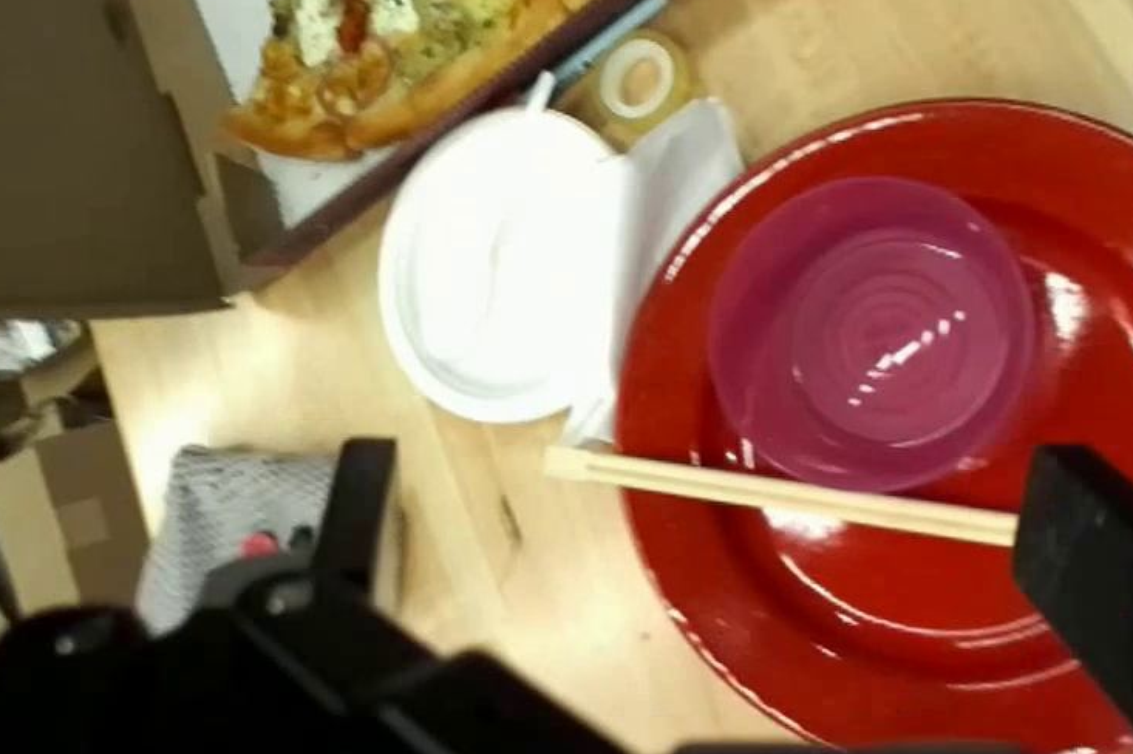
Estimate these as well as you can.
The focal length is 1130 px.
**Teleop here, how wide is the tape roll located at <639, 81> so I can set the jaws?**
I'd put it at 5.9 centimeters.

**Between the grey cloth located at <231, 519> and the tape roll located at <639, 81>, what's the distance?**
The distance is about 31.9 centimeters.

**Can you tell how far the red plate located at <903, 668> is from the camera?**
44.1 centimeters or so.

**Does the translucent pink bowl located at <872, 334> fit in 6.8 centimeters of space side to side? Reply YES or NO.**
NO

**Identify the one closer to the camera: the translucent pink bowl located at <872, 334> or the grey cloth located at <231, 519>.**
The translucent pink bowl is in front.

